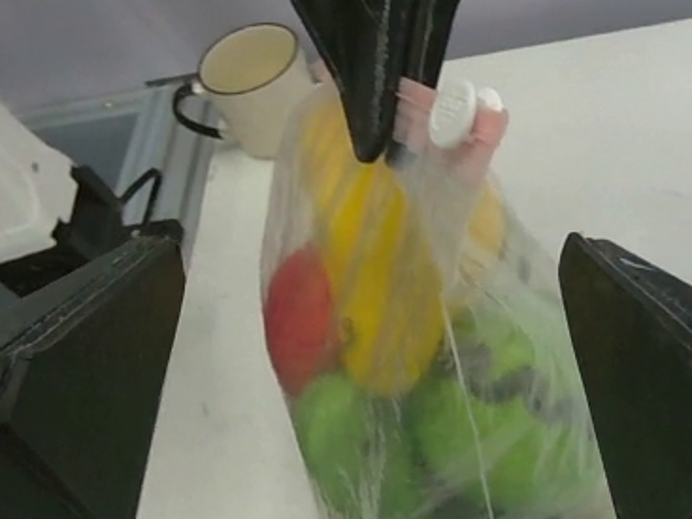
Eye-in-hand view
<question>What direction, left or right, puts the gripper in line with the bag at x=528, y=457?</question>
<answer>It's right for the bag at x=528, y=457.</answer>
